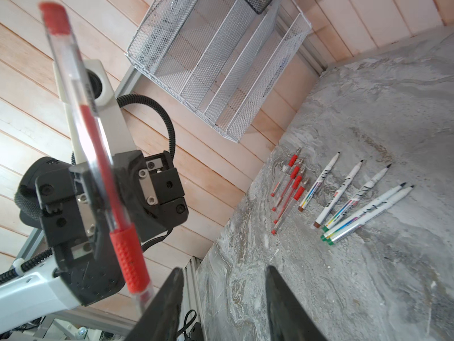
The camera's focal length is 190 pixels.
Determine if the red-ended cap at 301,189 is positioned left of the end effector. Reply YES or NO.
NO
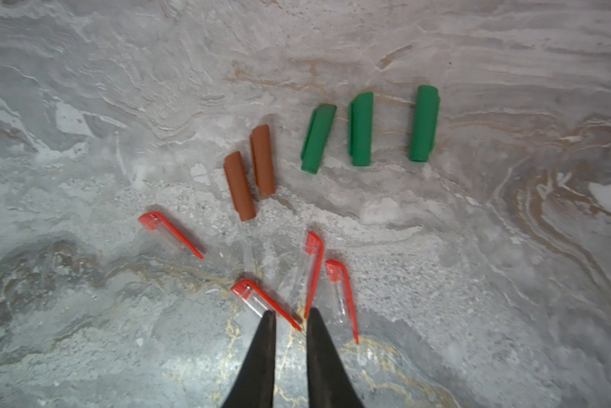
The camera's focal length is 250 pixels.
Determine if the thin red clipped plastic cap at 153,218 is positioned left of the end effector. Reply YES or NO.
YES
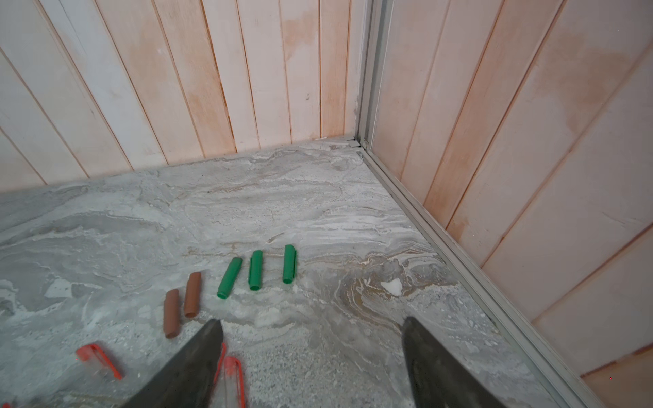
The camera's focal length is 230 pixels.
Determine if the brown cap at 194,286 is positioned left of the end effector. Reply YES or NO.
YES
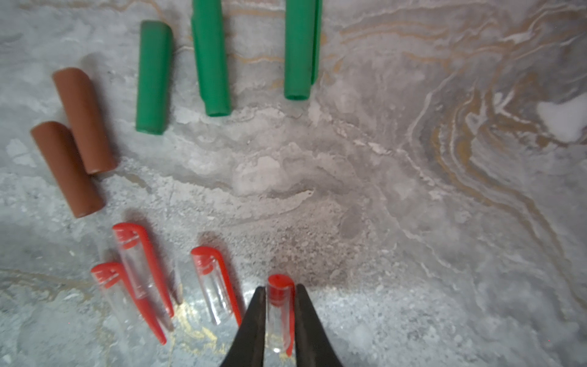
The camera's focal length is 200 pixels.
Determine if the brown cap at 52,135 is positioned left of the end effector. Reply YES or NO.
YES
